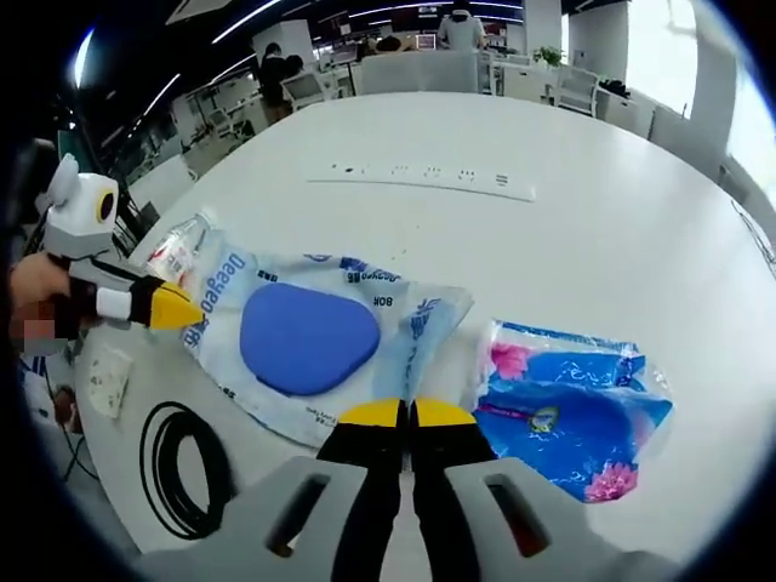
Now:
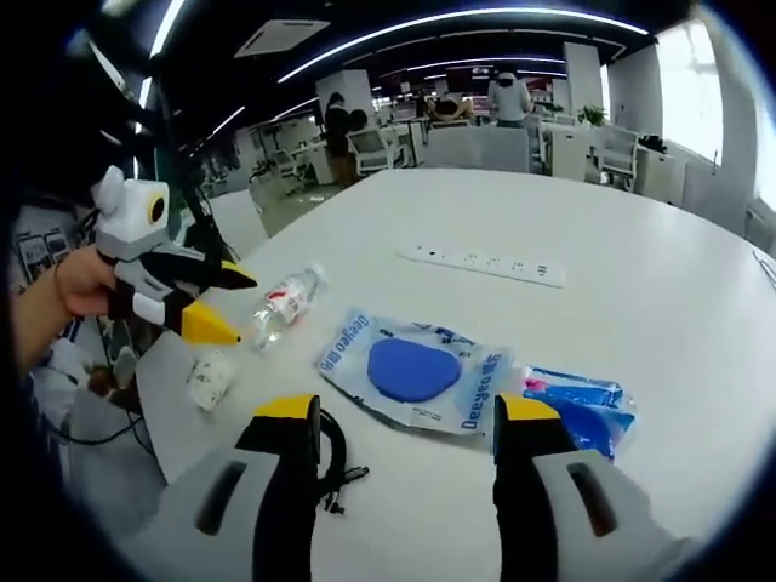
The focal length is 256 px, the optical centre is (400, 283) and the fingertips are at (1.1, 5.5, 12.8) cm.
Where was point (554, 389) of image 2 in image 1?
[542, 361]
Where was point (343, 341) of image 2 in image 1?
[210, 297]
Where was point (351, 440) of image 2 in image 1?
[236, 462]
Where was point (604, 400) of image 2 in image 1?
[619, 375]
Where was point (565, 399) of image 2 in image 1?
[560, 378]
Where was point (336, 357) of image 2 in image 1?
[203, 322]
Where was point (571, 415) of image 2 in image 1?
[574, 407]
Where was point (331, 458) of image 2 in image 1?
[208, 490]
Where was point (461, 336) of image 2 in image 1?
[377, 269]
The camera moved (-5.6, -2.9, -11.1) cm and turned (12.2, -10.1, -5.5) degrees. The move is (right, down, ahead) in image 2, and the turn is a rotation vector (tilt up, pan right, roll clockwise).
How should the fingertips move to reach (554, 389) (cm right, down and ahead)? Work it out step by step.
In image 1: (542, 361)
Lens distortion: too large to triangulate
Depth by eye ≈ 20.7 cm
Right of the camera ≈ 15.5 cm
Down from the camera ≈ 10.7 cm
Offset = (right, down, depth) - fingertips = (15.5, 10.7, 20.7) - (1.1, 5.5, 12.8) = (14.4, 5.2, 7.9) cm
If I closed now, would that point be between the fingertips? no
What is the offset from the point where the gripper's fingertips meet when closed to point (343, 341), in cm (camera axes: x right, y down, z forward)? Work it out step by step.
In image 1: (210, 297)
Lens distortion: too large to triangulate
Depth by eye ≈ 31.0 cm
Right of the camera ≈ -7.1 cm
Down from the camera ≈ 7.3 cm
Offset = (right, down, depth) - fingertips = (-7.1, 7.3, 31.0) - (1.1, 5.5, 12.8) = (-8.2, 1.8, 18.2) cm
If I closed now, would that point be between the fingertips? no
